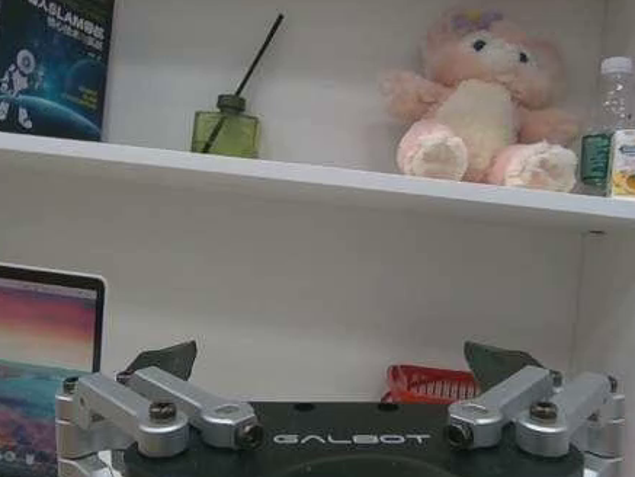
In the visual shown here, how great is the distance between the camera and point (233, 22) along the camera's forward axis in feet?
2.74

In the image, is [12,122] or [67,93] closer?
[12,122]

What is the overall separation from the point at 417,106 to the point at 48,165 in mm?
484

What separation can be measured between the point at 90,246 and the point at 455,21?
2.020 feet

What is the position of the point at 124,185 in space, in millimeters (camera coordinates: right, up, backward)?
(-288, 79, -837)

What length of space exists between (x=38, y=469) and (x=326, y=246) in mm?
451

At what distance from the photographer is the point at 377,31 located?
0.82m

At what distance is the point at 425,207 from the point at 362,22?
316 mm

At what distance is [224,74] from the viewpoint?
835 mm

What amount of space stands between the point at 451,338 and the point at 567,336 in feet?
0.53

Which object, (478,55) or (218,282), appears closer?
(478,55)

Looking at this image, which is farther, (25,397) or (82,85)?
(82,85)

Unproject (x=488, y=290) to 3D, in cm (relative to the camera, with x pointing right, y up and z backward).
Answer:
(24.1, -7.3, -80.9)

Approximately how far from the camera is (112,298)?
0.83 m

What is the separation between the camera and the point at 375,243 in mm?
816

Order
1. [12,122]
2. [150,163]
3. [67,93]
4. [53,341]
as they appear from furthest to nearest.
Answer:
[67,93], [12,122], [150,163], [53,341]

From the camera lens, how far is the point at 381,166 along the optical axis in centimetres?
76.0

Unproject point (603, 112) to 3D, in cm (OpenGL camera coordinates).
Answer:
(32.9, 14.5, -65.3)

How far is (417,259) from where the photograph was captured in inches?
32.03

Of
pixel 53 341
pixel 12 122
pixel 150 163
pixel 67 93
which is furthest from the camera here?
pixel 67 93

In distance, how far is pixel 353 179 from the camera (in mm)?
537

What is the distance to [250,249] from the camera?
2.707 ft

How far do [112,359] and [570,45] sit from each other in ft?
2.64
